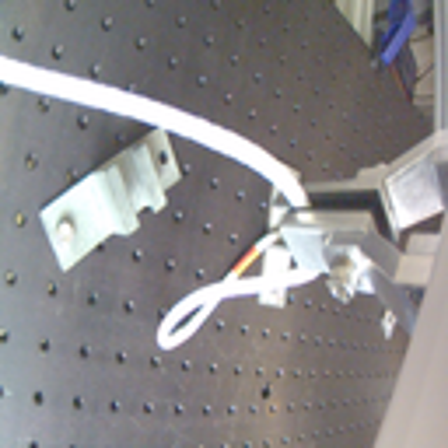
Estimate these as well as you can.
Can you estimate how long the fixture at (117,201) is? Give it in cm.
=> 8.7 cm
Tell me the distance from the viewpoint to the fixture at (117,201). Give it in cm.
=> 18.7 cm
